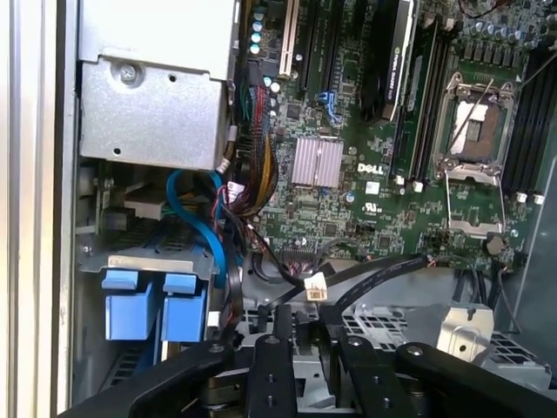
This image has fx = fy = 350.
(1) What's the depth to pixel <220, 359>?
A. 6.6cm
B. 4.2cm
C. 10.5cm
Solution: C.
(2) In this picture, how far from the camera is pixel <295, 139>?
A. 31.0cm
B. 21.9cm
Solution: A.
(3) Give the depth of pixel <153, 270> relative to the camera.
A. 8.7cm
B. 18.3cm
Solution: B.
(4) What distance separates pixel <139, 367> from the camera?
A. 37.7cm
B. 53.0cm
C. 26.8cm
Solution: C.
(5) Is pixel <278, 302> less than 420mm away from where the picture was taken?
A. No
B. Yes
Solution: B.
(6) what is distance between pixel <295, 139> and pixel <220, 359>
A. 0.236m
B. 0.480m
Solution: A.
